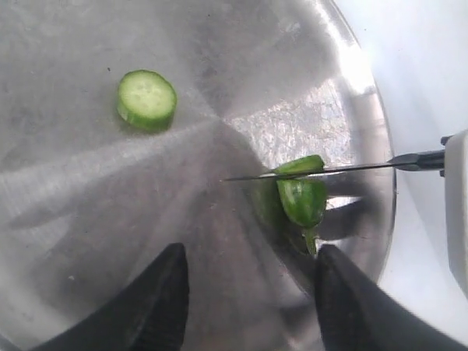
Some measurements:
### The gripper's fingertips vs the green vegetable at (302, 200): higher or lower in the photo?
lower

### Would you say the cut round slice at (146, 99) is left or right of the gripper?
left

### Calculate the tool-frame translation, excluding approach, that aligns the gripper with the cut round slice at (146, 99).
45 millimetres to the left, then 43 millimetres up

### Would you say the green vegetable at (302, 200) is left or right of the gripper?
right

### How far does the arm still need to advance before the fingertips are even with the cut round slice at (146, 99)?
about 63 millimetres

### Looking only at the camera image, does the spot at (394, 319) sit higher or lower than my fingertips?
lower

